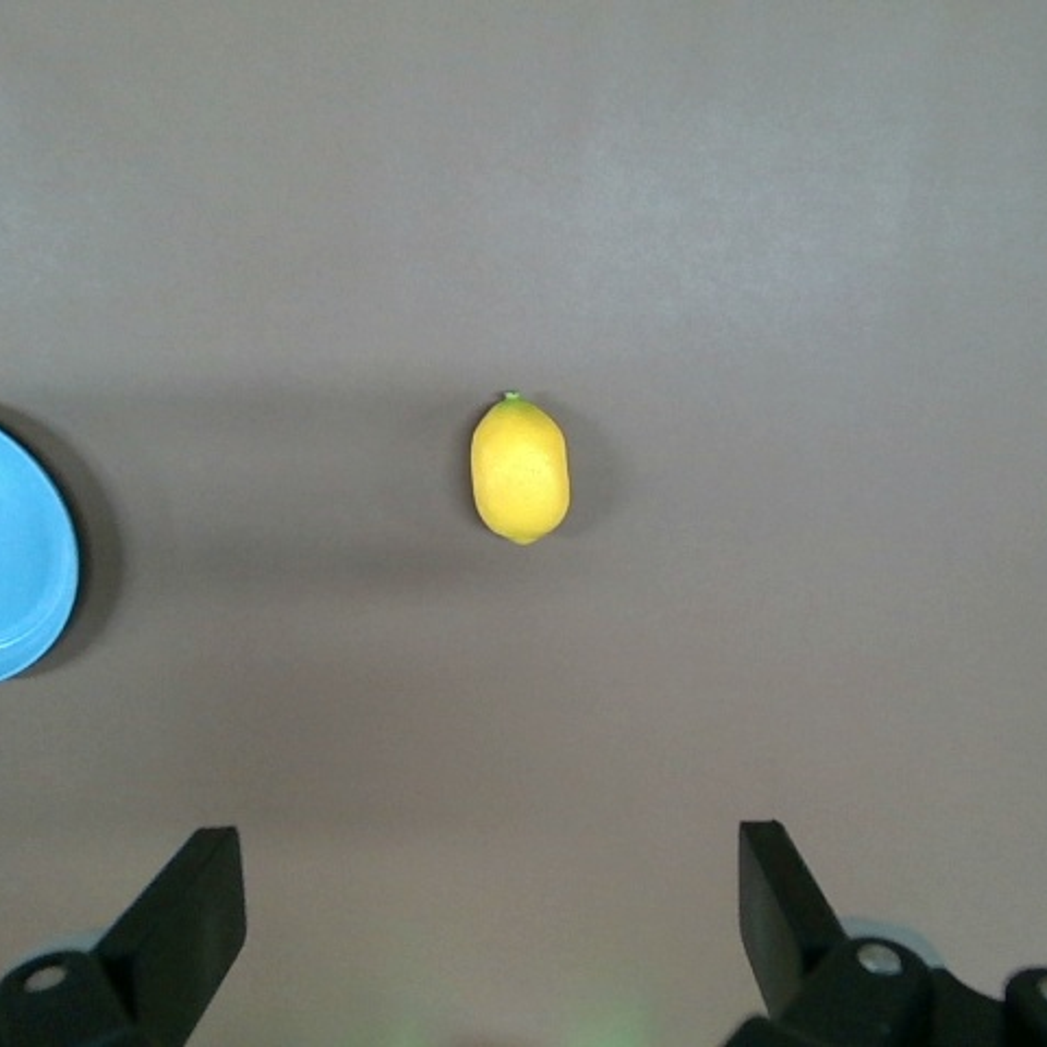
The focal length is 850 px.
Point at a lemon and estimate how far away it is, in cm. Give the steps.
Pixel: (522, 485)
Opposite edges: (520, 395), (520, 544)
Span in the image = 544 - 395 = 149 px
Real span ~ 9.1 cm
Distance from the camera = focal length * real span / span in the image = 850 * 9.1 / 149 = 51.9 cm
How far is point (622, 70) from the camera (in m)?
0.496
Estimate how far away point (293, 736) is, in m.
0.609
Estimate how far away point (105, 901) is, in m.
0.646
